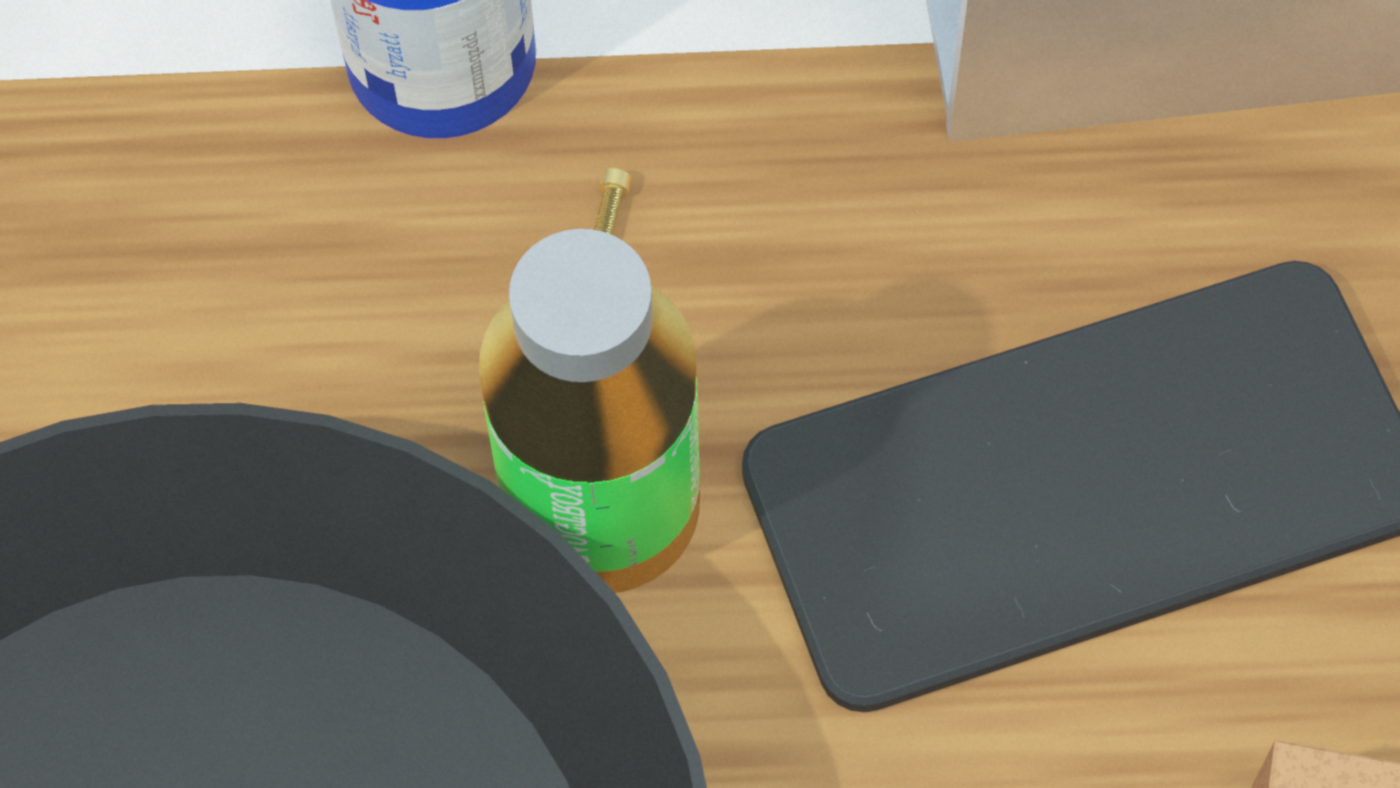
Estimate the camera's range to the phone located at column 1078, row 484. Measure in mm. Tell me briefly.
The depth is 735 millimetres.
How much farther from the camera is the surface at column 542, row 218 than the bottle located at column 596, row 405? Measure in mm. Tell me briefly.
Around 125 millimetres, I think.
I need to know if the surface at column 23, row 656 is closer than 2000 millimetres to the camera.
yes
